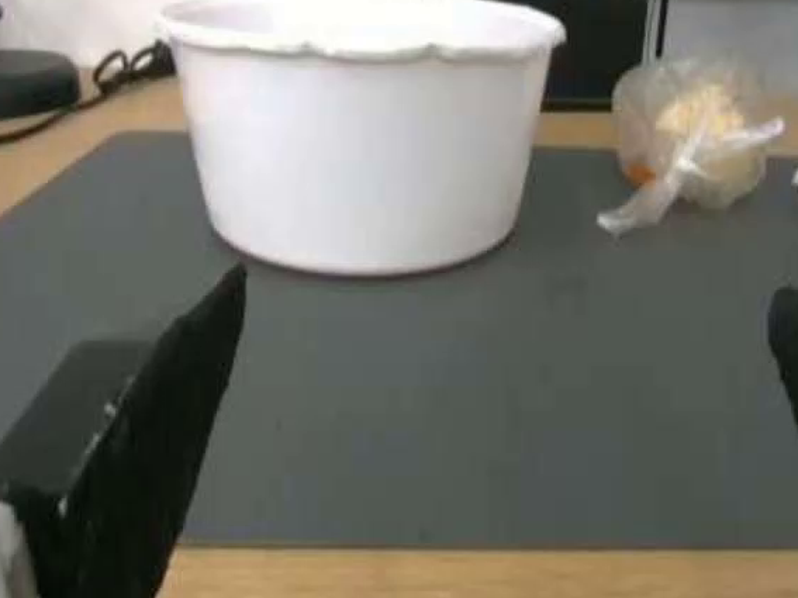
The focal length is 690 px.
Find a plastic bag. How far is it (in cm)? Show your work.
Location: (690, 147)
Edges: (619, 142), (764, 160)
Size in pixels = √((764 - 619)² + (160 - 142)²) = 146 px
Real size ≈ 9.3 cm
Depth = focal length × real size / size in pixels = 690 × 9.3 / 146 = 44.0 cm
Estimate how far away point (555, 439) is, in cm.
25.5
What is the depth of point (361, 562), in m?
0.208
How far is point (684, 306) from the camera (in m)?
0.342
